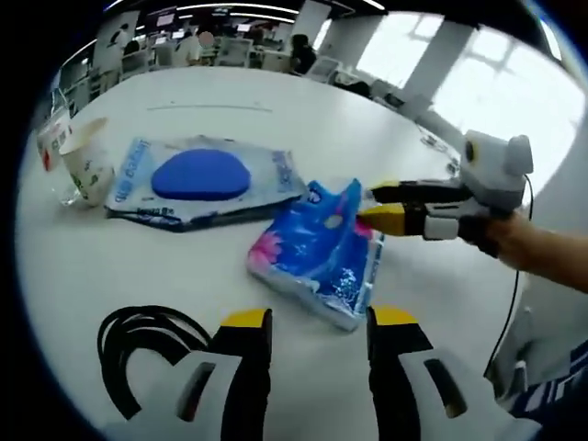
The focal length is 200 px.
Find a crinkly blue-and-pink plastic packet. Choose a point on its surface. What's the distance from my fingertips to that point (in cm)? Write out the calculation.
Where the fingertips would meet: pixel (309, 301), depth ≈ 12.4 cm
Crinkly blue-and-pink plastic packet: pixel (317, 262), depth ≈ 14.7 cm
Ahead = object depth - fingertip depth = 14.7 - 12.4 = 2.3 cm
Right of the fingertips ≈ 0.6 cm
Down from the fingertips ≈ -2.3 cm
Distance = √(ahead² + right² + down²) = √(2.3² + 0.6² + (-2.3)²) = 3.3 cm
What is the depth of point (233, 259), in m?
0.15
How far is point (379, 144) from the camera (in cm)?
42.5
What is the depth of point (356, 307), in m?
0.15
